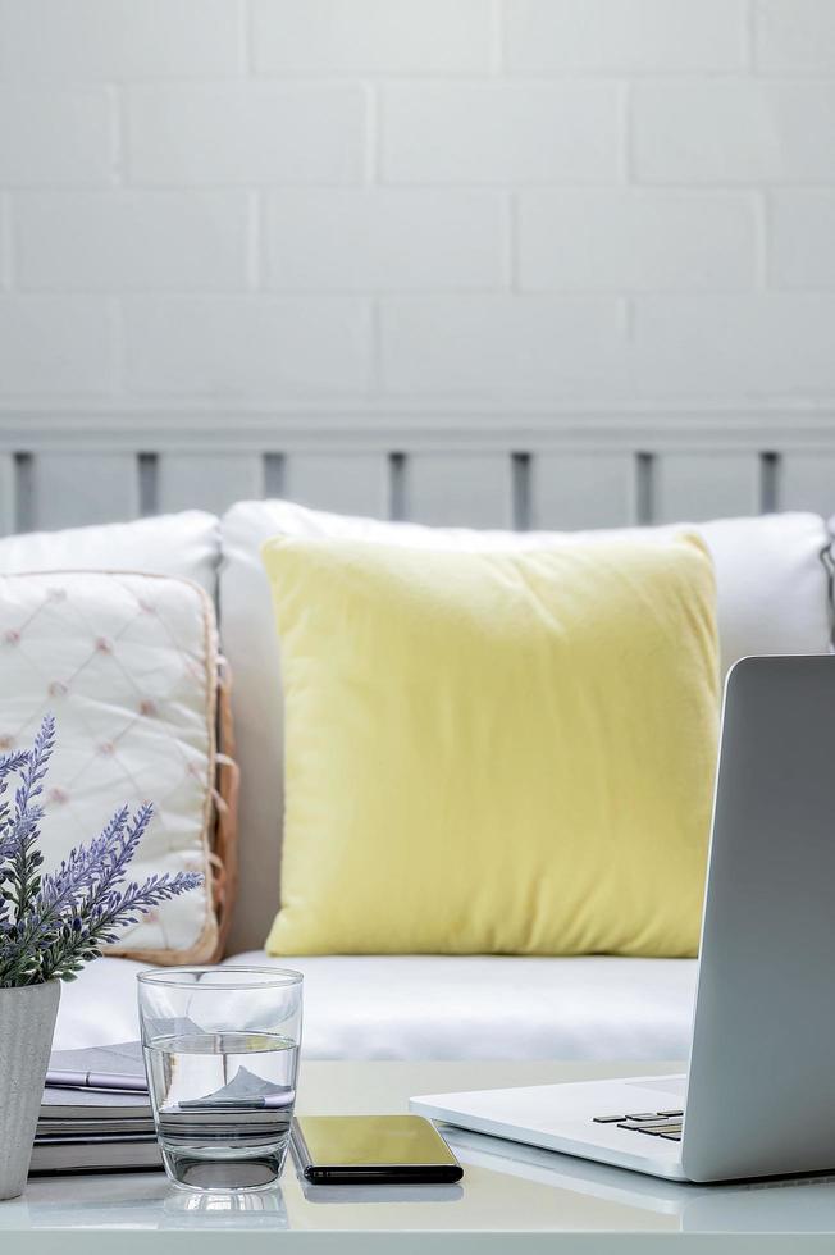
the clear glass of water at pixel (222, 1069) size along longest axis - 0.3 feet
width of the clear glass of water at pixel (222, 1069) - 0.2 feet
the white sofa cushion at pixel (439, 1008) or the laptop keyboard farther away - The white sofa cushion
